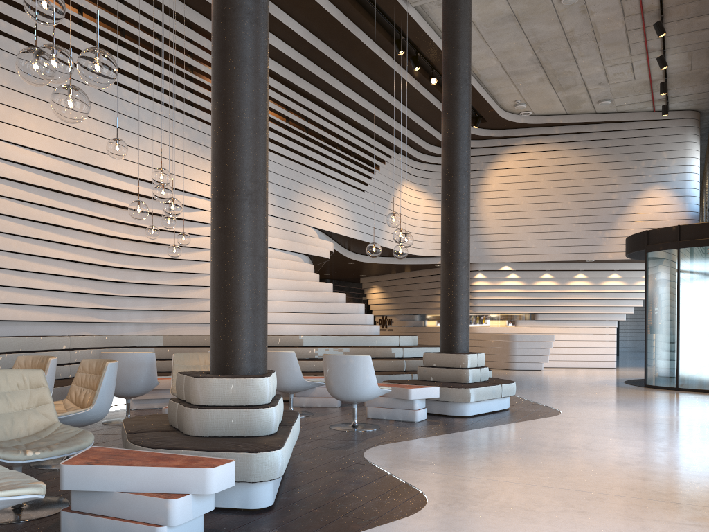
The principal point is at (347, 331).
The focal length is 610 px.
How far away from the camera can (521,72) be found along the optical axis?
39.9 feet

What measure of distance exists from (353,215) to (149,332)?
5.40 metres

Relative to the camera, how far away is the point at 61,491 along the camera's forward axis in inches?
149

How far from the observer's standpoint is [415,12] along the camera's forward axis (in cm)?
974

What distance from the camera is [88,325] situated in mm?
8057

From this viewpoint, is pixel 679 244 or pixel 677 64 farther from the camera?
pixel 677 64

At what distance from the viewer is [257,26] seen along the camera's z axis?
3932 millimetres

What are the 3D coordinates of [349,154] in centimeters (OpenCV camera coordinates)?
(5, -484, 1662)

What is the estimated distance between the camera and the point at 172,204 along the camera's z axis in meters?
5.23

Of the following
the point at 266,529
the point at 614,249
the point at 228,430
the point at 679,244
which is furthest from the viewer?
the point at 614,249

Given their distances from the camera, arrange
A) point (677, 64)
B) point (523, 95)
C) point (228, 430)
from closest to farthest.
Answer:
point (228, 430) → point (677, 64) → point (523, 95)

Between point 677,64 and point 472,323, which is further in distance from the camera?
point 472,323

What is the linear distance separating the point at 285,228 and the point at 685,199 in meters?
9.75

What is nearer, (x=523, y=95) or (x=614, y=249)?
(x=523, y=95)

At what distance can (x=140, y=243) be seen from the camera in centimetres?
817

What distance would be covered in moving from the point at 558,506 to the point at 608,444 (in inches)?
86.3

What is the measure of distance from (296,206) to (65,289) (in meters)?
4.58

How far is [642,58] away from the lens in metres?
11.5

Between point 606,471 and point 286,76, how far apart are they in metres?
8.47

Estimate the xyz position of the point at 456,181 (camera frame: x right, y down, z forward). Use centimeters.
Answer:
(139, -192, 775)

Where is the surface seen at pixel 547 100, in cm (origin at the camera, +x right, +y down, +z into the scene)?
(446, -518, 1363)

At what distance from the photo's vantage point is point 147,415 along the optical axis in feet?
15.0

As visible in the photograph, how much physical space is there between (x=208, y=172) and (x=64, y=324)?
2.92m
